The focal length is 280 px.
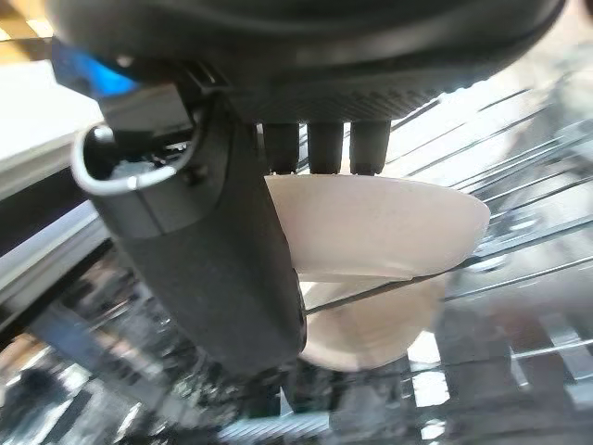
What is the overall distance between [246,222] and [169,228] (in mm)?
18

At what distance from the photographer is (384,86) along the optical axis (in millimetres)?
56

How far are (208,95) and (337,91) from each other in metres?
0.026

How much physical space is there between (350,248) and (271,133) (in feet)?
0.176

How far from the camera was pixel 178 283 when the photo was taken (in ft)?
0.215

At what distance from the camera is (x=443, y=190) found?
0.111m

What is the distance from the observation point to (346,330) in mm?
153

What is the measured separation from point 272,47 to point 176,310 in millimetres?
65

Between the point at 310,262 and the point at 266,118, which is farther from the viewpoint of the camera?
the point at 310,262

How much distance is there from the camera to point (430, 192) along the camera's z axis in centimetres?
11.0

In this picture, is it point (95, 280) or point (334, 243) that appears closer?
point (334, 243)

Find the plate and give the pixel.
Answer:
(381,217)

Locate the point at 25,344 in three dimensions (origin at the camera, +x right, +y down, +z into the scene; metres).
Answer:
(-0.140, 0.058, 0.142)

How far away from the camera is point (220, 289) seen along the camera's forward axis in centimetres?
6.9

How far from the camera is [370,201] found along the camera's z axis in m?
0.105

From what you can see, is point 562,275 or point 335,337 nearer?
point 335,337

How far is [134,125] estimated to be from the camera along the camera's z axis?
0.051m

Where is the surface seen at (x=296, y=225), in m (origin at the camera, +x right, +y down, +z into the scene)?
(0.000, -0.002, 0.102)
